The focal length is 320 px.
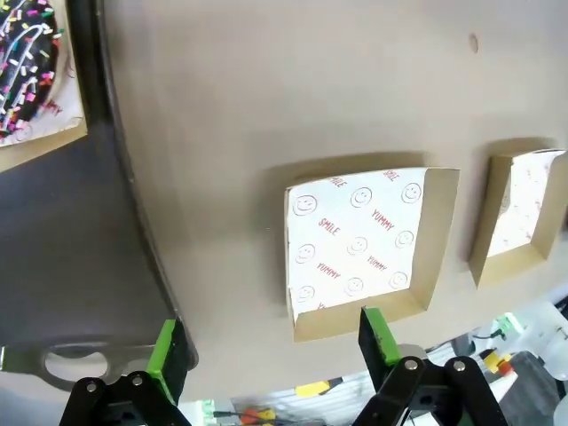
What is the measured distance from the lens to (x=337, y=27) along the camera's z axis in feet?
0.598

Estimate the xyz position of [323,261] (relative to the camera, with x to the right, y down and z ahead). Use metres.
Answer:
(0.038, 0.035, 0.267)

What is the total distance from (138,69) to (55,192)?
10.4cm

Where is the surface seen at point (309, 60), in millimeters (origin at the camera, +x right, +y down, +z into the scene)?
(20, -102, 190)

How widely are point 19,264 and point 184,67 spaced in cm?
21.2

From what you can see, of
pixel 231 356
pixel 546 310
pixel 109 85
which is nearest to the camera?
pixel 109 85

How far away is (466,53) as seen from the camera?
202 mm

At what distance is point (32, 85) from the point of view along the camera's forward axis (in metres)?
0.121

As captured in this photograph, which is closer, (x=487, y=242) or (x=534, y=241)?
(x=487, y=242)

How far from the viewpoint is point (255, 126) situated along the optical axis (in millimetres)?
205

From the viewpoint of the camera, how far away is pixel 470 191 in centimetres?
26.5

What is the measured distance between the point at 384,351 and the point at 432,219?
181 mm

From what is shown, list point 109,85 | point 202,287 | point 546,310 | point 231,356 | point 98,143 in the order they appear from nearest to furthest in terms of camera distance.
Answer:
point 109,85
point 98,143
point 202,287
point 231,356
point 546,310

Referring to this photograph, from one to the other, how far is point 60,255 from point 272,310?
0.620 ft

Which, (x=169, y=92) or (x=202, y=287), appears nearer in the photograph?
(x=169, y=92)

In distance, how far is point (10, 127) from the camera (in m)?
0.131

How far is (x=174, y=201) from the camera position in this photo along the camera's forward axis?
0.218m

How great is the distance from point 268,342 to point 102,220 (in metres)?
0.192

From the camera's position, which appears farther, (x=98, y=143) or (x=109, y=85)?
(x=98, y=143)

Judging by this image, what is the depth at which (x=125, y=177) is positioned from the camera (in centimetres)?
19.7

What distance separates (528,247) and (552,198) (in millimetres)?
70

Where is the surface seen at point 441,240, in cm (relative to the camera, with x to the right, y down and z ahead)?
(13.7, 1.7, 24.7)

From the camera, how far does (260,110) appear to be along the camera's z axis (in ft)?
0.658
